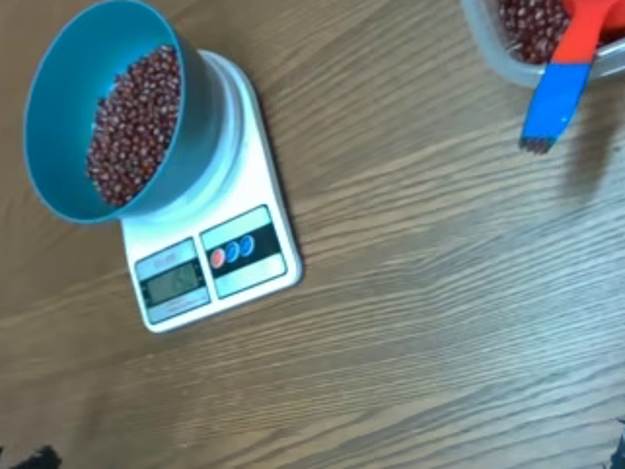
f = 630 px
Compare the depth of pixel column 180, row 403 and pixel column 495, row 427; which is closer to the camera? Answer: Pixel column 495, row 427
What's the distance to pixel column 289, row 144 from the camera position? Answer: About 0.493 m
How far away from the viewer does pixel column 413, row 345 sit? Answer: About 0.425 m
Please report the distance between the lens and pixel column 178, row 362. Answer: About 0.523 m
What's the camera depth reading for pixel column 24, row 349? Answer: About 0.622 m
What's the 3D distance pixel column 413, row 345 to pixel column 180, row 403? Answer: About 0.209 m
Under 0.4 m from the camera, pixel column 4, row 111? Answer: No
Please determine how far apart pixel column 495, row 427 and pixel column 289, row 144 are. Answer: About 0.252 m
